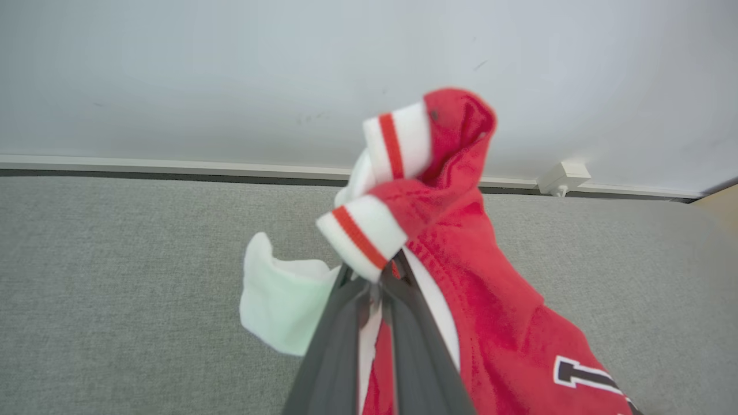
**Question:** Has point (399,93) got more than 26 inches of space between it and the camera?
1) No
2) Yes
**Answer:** 1

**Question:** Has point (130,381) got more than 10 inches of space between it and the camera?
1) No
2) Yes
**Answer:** 1

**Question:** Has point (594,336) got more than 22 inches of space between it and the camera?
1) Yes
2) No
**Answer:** 2

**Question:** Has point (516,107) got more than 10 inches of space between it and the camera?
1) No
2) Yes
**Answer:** 2

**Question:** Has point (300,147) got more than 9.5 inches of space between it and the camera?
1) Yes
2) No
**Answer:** 1

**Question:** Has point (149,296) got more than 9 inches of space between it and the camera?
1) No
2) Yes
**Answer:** 1

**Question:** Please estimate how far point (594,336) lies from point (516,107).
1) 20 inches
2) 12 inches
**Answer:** 2

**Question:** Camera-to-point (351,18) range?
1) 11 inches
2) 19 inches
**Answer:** 1

